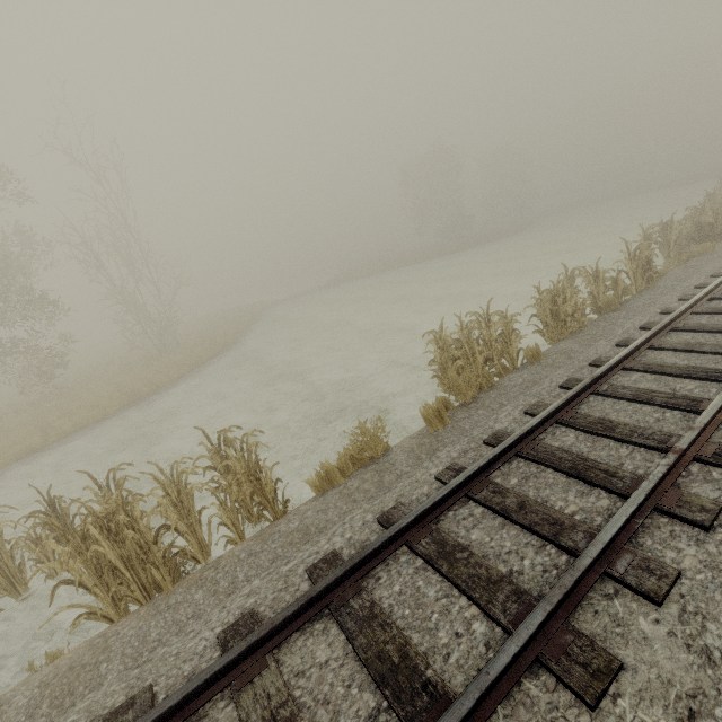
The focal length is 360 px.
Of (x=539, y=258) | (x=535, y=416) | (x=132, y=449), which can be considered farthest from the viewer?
(x=539, y=258)

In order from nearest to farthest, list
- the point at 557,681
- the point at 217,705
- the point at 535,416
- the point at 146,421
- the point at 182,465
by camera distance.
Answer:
the point at 557,681
the point at 217,705
the point at 535,416
the point at 182,465
the point at 146,421

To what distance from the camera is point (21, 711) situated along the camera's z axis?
355 centimetres

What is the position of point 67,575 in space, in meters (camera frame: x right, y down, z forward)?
(-5.33, 3.90, 6.55)

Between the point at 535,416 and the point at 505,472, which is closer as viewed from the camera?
the point at 505,472

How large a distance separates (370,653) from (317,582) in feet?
3.14

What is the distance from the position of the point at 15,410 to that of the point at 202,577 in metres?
20.5

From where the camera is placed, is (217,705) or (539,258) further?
(539,258)

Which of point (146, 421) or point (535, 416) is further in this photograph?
point (146, 421)

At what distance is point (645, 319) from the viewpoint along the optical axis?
7961 millimetres

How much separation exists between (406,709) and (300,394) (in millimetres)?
9825

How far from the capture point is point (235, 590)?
4.24m

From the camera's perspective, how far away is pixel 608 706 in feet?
7.75

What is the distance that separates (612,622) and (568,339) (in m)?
7.10

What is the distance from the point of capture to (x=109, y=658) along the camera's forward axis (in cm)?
384

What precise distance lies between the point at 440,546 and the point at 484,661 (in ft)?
3.56

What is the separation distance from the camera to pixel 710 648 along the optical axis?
2537mm

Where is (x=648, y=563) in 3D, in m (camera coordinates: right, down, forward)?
(2.45, 1.73, 3.08)

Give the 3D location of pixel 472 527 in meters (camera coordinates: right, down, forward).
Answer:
(1.23, 1.84, 4.00)

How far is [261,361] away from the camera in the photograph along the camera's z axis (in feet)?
57.4

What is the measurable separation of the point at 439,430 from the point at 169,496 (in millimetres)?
4334
